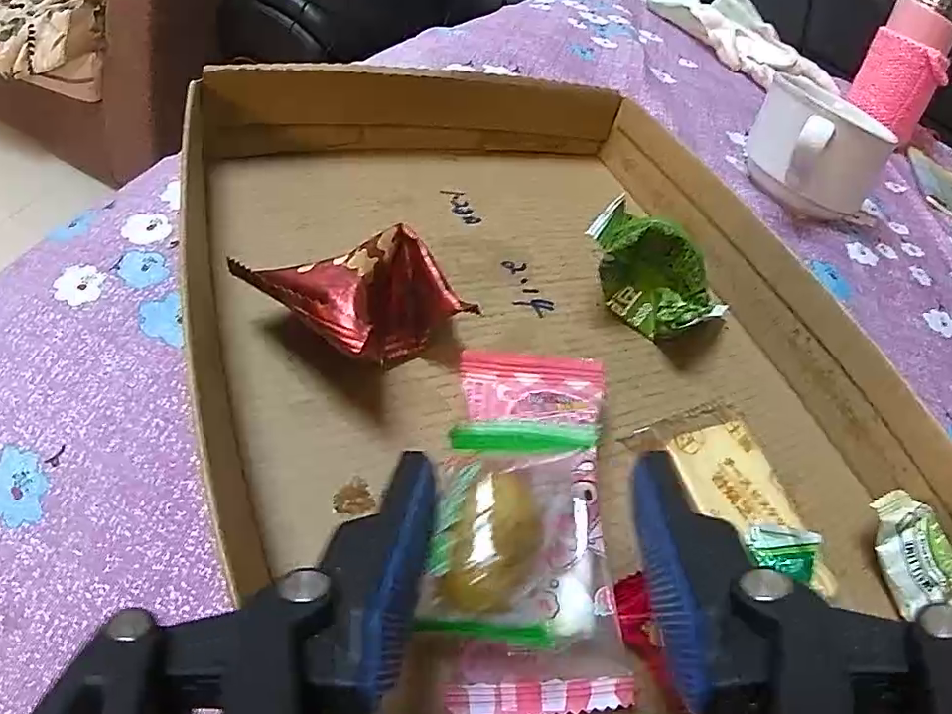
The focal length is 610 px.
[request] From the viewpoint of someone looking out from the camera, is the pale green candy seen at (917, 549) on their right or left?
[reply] right
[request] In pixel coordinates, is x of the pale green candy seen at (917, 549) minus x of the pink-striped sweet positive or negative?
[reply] positive
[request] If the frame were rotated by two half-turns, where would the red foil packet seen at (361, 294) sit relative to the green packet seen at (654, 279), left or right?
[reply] left
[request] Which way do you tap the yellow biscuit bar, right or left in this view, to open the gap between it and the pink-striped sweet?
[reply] right
